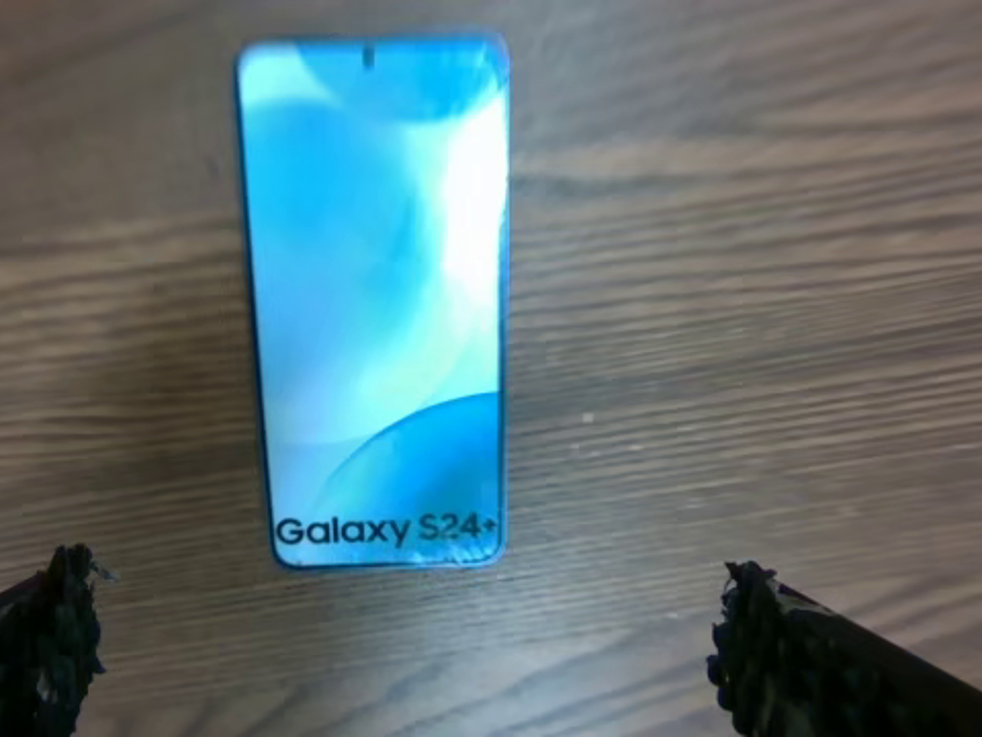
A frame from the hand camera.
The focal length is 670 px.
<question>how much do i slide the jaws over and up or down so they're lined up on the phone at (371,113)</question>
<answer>Left: 0.012 metres, up: 0.055 metres.</answer>
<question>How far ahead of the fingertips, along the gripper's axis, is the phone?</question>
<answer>Around 0.125 metres.</answer>
